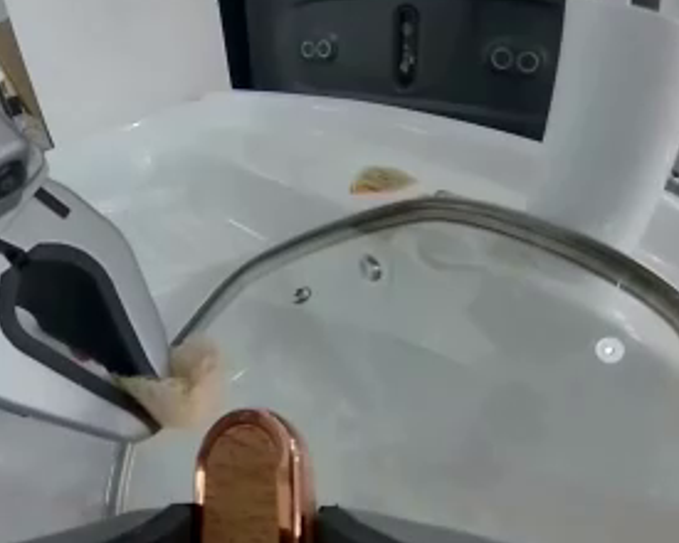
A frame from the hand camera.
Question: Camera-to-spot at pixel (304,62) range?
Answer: 481 mm

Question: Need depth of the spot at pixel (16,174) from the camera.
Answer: 91 mm

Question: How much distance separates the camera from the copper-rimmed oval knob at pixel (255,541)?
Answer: 91 mm

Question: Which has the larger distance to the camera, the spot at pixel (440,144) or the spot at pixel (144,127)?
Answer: the spot at pixel (144,127)

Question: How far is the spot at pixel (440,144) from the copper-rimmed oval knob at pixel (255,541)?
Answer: 266 mm

